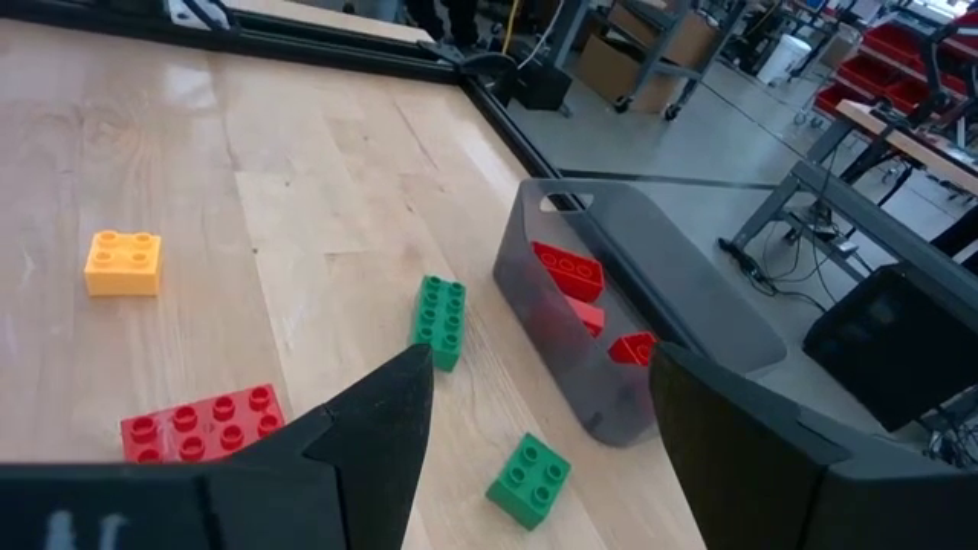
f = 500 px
The horizontal direction the red block seen at (194, 433) must move in the image to reach the green block seen at (524, 489) is right.
Gripper direction (vertical, image) to get away from the red block seen at (194, 433): up.
